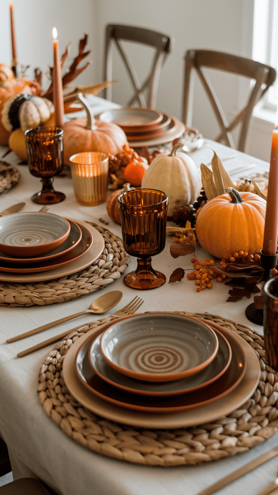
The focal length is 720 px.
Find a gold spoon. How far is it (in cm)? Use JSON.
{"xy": [93, 308], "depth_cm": 115.4}
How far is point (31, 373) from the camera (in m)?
1.02
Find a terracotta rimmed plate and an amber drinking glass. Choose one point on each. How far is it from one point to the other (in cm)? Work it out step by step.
Terracotta rimmed plate: at (164, 418), depth ≈ 90.4 cm
Amber drinking glass: at (144, 233), depth ≈ 117.2 cm
Difference across the image ≈ 23.7 cm
Depth difference = 117.2 - 90.4 = 26.8 cm
Straight-line distance = √(difference across the image² + depth difference²) = √(23.7² + 26.8²) = 35.8 cm
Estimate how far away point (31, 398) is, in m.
0.98
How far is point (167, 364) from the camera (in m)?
0.97
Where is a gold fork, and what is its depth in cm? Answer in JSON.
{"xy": [60, 336], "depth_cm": 108.0}
